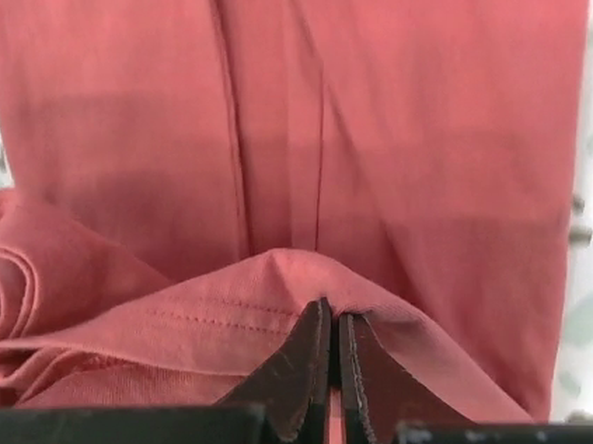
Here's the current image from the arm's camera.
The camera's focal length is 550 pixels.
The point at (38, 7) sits 23.7 cm from the camera.
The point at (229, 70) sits 21.5 cm from the camera.
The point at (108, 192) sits 25.0 cm from the camera.
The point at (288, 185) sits 21.8 cm from the camera.
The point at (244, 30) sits 20.9 cm from the camera.
